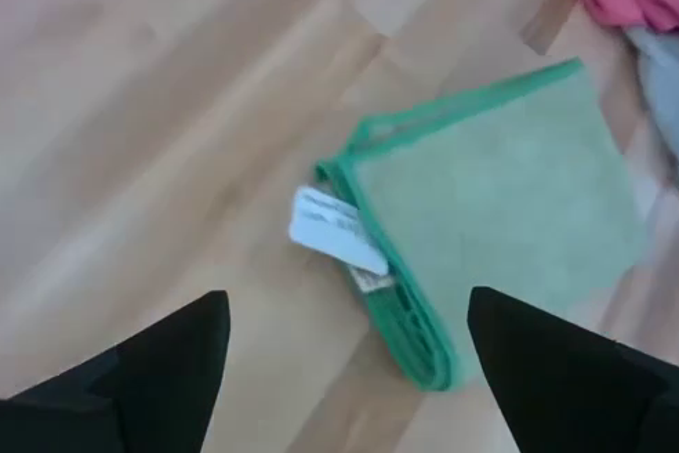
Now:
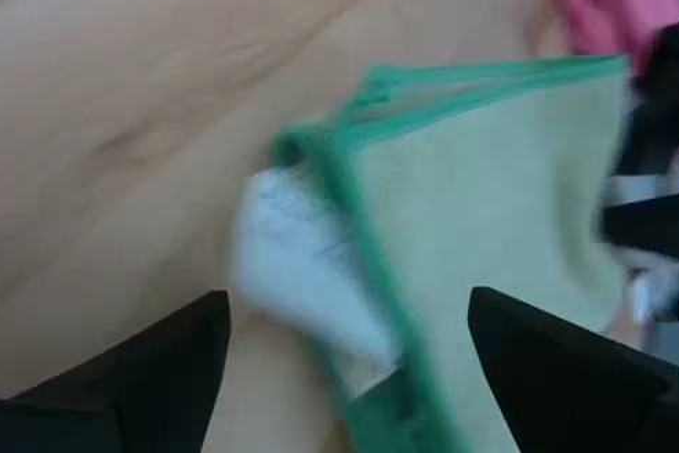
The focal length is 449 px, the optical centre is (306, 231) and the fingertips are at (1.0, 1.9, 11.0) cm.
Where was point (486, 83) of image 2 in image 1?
[458, 108]
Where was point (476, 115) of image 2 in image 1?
[454, 129]
